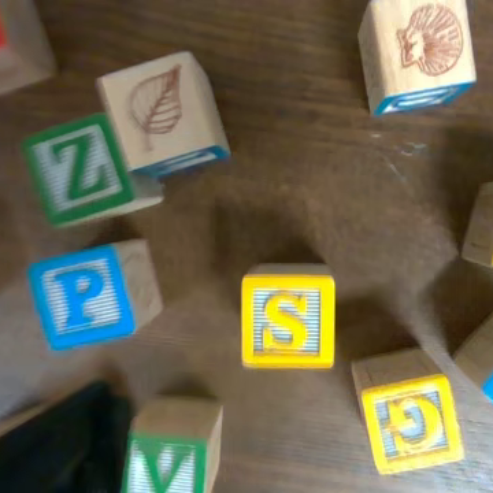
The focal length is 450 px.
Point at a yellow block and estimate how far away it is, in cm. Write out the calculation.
Position in the image: (289, 292)
Edges: (243, 316), (333, 316)
Apparent size = 333 - 243 = 90 px
True size ≈ 3.0 cm
Distance from the camera = focal length * true size / apparent size = 450 * 3.0 / 90 = 15.0 cm
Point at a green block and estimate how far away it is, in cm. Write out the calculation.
Position in the image: (88, 189)
Edges: (76, 121), (107, 214)
Apparent size = sqrt((107 - 76)^2 + (214 - 121)^2) = 98 px
True size ≈ 3.3 cm
Distance from the camera = focal length * true size / apparent size = 450 * 3.3 / 98 = 15.2 cm
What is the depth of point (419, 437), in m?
0.154
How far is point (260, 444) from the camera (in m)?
0.187
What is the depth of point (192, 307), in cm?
18.2
